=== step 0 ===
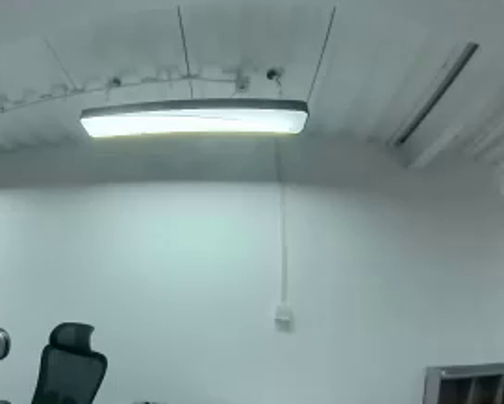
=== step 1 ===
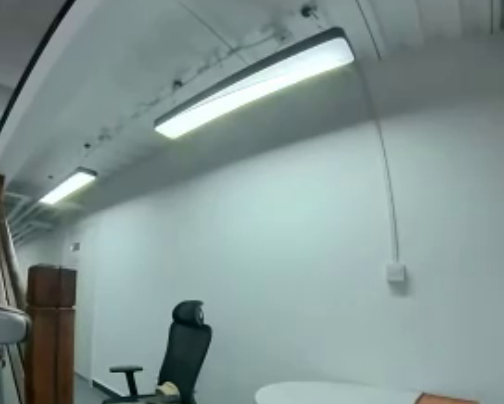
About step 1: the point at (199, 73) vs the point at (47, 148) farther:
point at (47, 148)
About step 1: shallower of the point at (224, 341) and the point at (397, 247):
point at (397, 247)
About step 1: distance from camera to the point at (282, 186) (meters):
1.91
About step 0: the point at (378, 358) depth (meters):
1.60
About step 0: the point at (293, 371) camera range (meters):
1.51
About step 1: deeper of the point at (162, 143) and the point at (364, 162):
point at (162, 143)
